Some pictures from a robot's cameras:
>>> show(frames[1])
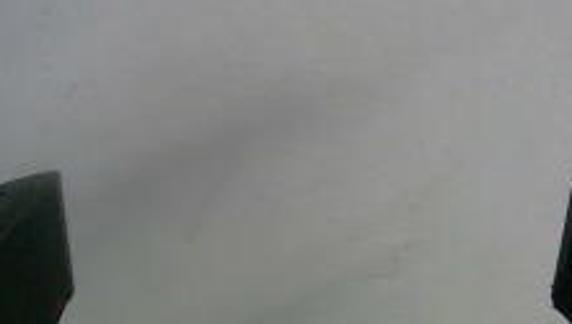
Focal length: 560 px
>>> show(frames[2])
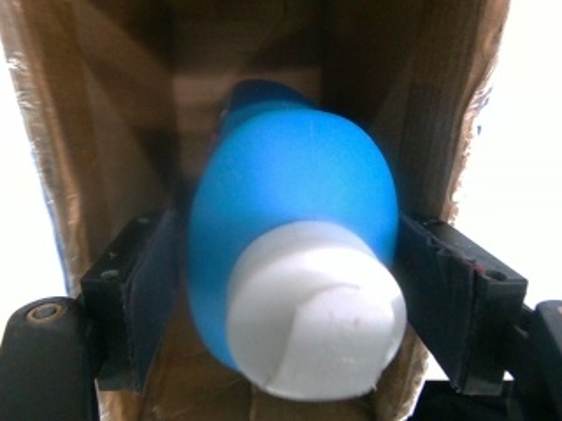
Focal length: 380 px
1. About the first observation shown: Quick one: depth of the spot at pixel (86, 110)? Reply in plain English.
By my estimate, the spot at pixel (86, 110) is 15.7 centimetres from the camera.
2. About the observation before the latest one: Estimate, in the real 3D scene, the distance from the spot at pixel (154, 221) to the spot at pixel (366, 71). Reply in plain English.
The spot at pixel (154, 221) and the spot at pixel (366, 71) are 7.8 centimetres apart.
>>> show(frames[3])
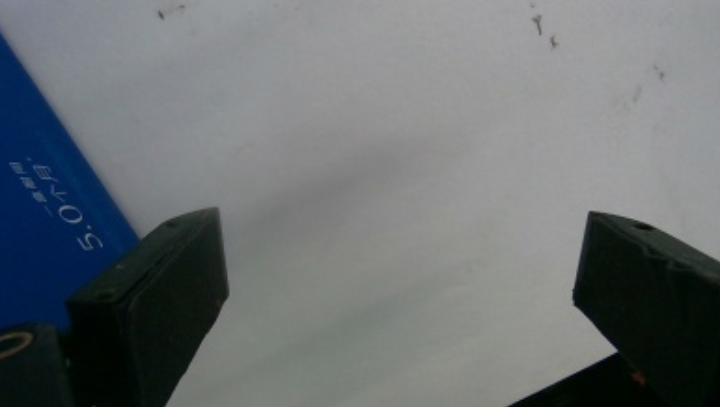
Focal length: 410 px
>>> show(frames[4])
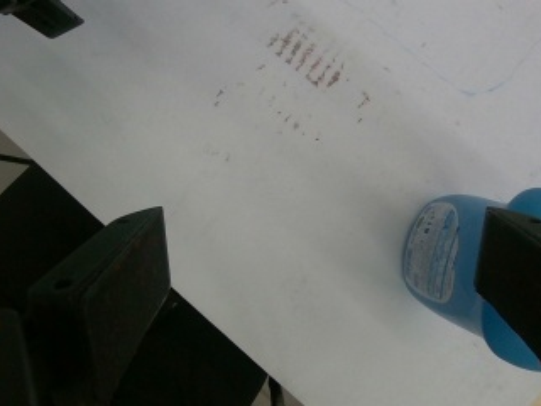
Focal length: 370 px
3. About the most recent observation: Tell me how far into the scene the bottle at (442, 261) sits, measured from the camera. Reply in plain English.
The distance from the camera to the bottle at (442, 261) is 23.0 centimetres.
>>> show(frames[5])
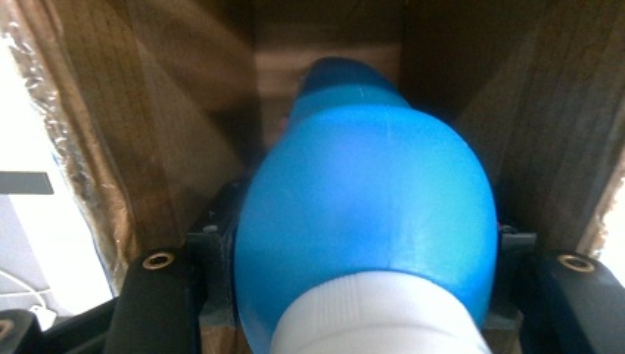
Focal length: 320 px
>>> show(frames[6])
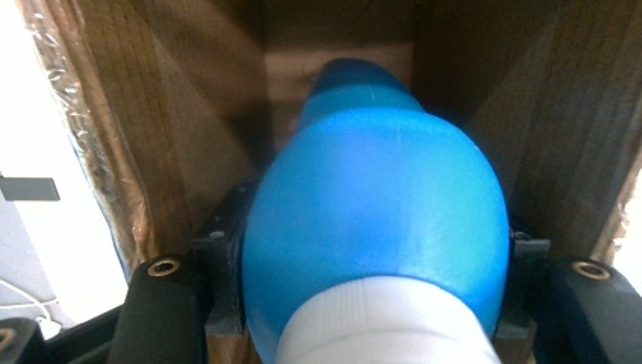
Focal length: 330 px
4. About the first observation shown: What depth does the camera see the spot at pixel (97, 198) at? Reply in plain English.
Looking through the camera, the spot at pixel (97, 198) is about 16.2 centimetres away.
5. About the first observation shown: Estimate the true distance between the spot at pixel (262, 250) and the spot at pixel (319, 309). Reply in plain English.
Straight-line distance, the spot at pixel (262, 250) to the spot at pixel (319, 309): 2.9 centimetres.
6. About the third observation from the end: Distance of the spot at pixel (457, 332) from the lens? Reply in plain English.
In camera coordinates, the spot at pixel (457, 332) has a depth of 31.1 centimetres.
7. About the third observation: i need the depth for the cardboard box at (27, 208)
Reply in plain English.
The picture puts the cardboard box at (27, 208) at a depth of 11.3 centimetres.
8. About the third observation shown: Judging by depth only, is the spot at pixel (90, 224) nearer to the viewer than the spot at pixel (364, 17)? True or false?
True
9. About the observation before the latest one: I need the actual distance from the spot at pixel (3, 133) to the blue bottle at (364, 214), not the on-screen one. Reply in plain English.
The vector from the spot at pixel (3, 133) to the blue bottle at (364, 214) has a length of 30.5 centimetres.
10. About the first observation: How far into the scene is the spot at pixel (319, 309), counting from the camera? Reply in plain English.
From the lens, the spot at pixel (319, 309) is about 18.3 centimetres away.
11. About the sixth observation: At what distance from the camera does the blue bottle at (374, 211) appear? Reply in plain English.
Along the camera's viewing axis, the blue bottle at (374, 211) is 6.2 centimetres out.
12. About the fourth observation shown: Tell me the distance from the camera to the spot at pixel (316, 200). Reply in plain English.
The spot at pixel (316, 200) has a depth from the camera of 32.8 centimetres.
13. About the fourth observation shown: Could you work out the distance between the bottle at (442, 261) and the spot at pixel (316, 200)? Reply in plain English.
The distance of the bottle at (442, 261) from the spot at pixel (316, 200) is about 12.6 centimetres.
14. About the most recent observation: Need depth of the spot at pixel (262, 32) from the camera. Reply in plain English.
The spot at pixel (262, 32) sits 19.1 centimetres from the camera.
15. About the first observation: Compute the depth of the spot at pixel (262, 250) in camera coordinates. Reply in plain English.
The spot at pixel (262, 250) appears at a camera distance of 17.5 centimetres.
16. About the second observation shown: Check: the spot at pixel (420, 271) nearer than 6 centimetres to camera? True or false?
False
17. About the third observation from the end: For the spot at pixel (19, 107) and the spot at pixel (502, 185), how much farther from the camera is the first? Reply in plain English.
The depth gap between the spot at pixel (502, 185) and the farther spot at pixel (19, 107) is 5.5 centimetres.
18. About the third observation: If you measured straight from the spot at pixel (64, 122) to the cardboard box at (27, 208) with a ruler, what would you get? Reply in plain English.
The distance separating the spot at pixel (64, 122) and the cardboard box at (27, 208) is roughly 4.9 centimetres.
